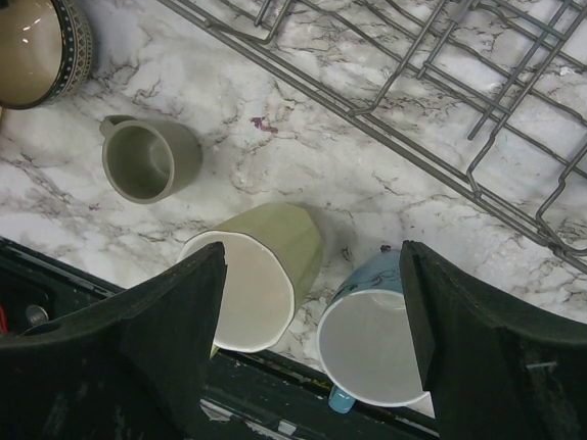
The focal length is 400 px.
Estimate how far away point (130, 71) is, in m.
0.358
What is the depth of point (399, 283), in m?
0.244
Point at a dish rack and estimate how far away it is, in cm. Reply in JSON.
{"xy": [243, 0], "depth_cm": 31.9}
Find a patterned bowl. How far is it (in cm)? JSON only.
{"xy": [46, 41], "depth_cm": 36.7}
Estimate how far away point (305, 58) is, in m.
0.319
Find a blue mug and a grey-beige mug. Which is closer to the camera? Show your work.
Blue mug: at (366, 355), depth ≈ 27.0 cm
Grey-beige mug: at (150, 156), depth ≈ 36.0 cm
Comparison: 27.0 < 36.0
Closer to the camera: blue mug
